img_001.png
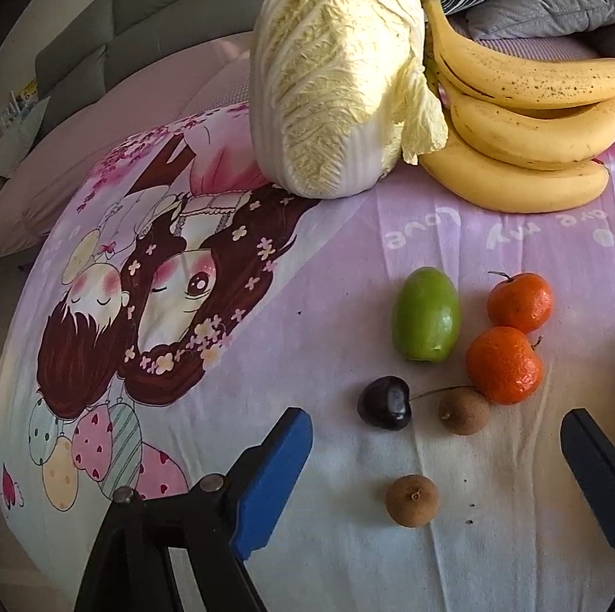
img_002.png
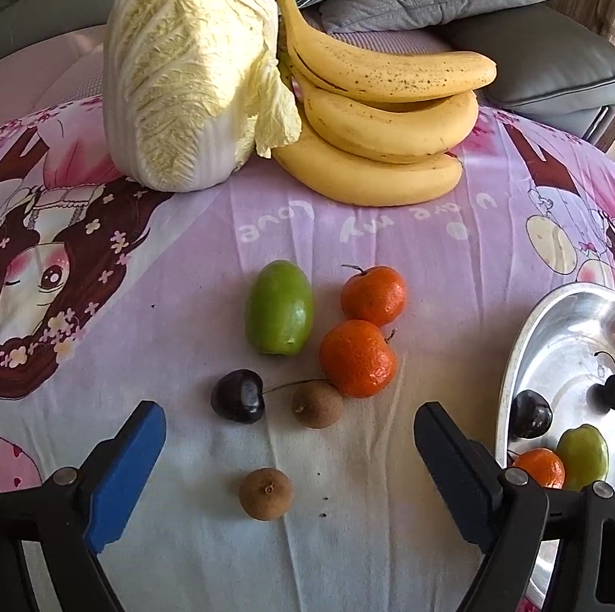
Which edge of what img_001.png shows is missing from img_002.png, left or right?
left
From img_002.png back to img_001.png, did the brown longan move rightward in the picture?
yes
